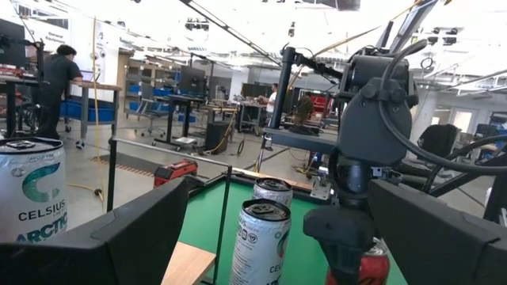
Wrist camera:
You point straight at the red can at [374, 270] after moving 0.121 metres right and 0.171 metres down.
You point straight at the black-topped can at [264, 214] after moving 0.001 metres left and 0.103 metres down.
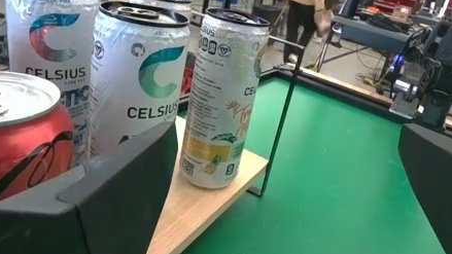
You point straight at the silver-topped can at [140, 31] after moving 0.074 metres left and 0.019 metres up.
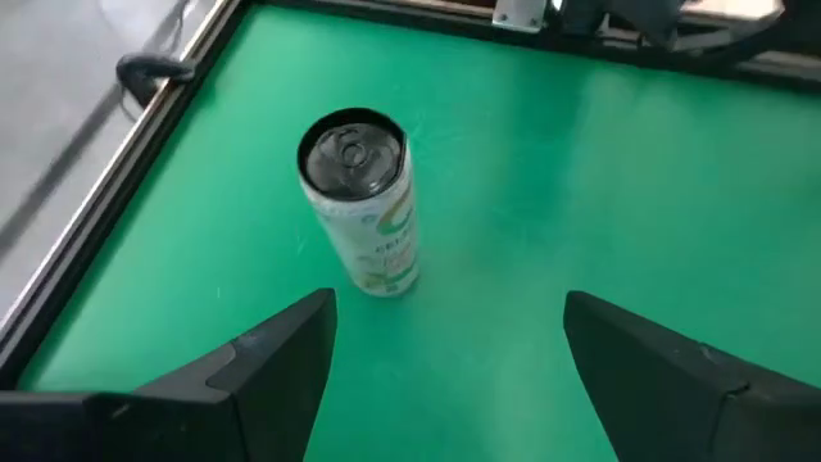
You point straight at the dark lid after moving 0.041 metres left and 0.026 metres up.
